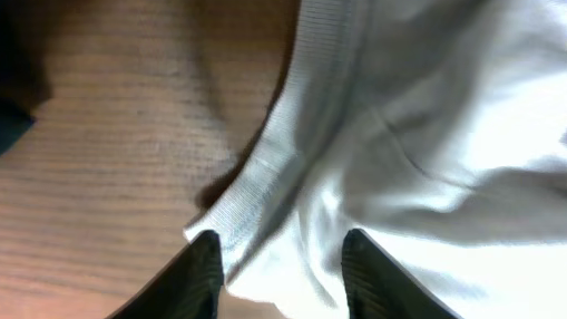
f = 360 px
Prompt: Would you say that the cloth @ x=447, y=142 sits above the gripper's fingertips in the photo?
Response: yes

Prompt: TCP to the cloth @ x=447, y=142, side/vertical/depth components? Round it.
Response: right by 5 cm; up by 2 cm; forward by 2 cm

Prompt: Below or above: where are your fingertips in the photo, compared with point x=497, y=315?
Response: above

